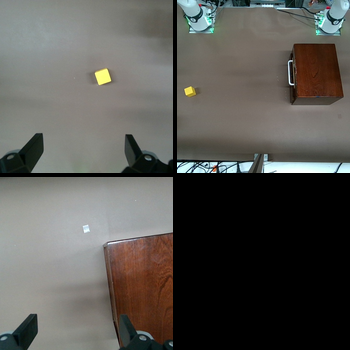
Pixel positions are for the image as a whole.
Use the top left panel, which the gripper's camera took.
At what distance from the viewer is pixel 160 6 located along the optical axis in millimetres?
489

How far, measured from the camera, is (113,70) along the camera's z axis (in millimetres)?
557

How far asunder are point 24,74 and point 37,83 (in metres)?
0.06

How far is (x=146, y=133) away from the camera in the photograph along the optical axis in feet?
1.96

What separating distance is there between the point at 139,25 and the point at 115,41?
10.4 centimetres

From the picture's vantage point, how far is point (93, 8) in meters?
0.52

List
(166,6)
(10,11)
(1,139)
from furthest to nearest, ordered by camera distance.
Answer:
(1,139) > (10,11) > (166,6)

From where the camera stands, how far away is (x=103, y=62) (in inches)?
21.83

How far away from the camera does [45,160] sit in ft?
2.24

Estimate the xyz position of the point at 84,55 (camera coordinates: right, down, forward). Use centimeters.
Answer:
(-0.7, -12.4, 55.7)

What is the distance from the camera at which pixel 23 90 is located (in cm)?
61.5

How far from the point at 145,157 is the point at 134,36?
1.648ft

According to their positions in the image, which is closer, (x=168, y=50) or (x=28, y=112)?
(x=168, y=50)

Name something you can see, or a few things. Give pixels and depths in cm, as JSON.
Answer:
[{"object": "block", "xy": [102, 76], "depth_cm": 52.2}]

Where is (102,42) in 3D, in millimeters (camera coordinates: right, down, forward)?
(63, -170, 539)

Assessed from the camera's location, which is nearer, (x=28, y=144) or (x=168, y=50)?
(x=28, y=144)

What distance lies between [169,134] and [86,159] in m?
0.40

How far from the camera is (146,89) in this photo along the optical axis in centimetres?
55.8
